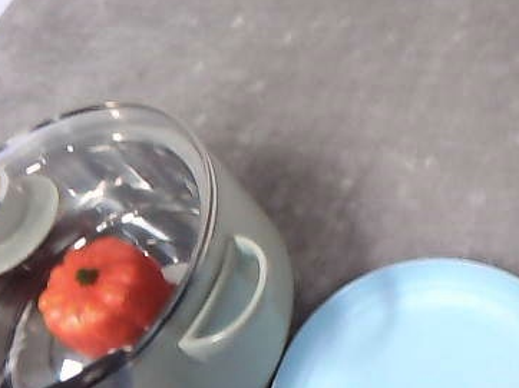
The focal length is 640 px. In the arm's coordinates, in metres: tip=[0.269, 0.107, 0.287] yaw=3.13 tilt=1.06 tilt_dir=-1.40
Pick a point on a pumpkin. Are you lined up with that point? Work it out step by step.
Pumpkin: at (99, 297)
Going straight down, the gripper lands: below the image
Gap right in the image ≈ -0.203 m
Gap up in the image ≈ 0.158 m
Image right, in the arm's axes = (cos(yaw), sin(yaw)) = (cos(3.13), sin(3.13)) = (-1.000, 0.012)
Image up, in the arm's axes = (-sin(yaw), cos(yaw)) = (-0.012, -1.000)
Move = gap right × image right + gap up × image up = -0.203 × (-1.000, 0.012) + 0.158 × (-0.012, -1.000) = (0.201, -0.160) m
Target = tip + move = (0.269, 0.107) + (0.201, -0.160) = (0.470, -0.053) m
Distance to move = √(0.201² + (-0.160)²) = 0.257 m
Lined up (within 0.02 m)? 0.257 ≥ 0.02, so no
